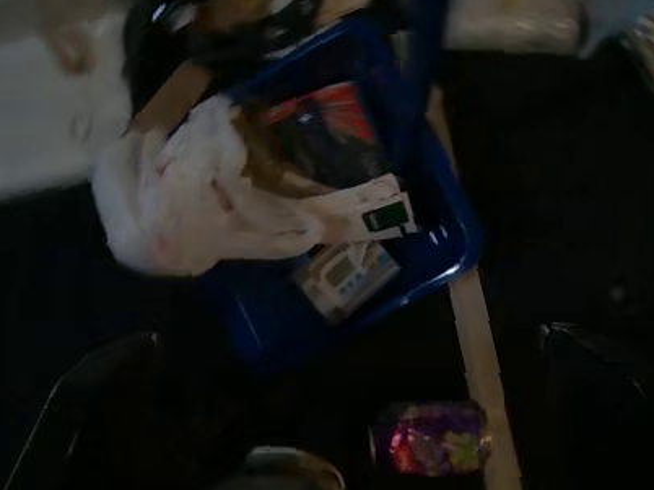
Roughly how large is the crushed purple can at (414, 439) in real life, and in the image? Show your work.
Real size ≈ 10.5 cm
Edge pixels: (371, 441), (490, 437)
Size in the image = √((490 - 371)² + (441 - 437)²) = 119 px
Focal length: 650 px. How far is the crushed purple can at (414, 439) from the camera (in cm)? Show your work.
Distance from the camera = focal length × real size / size in the image = 650 × 10.5 / 119 = 57.4 cm
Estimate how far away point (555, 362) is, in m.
0.101
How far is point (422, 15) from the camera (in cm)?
32.4
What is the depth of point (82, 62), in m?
0.751
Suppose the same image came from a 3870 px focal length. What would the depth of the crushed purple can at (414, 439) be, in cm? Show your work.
Distance from the camera = focal length × real size / size in the image = 3870 × 10.5 / 119 = 341.5 cm
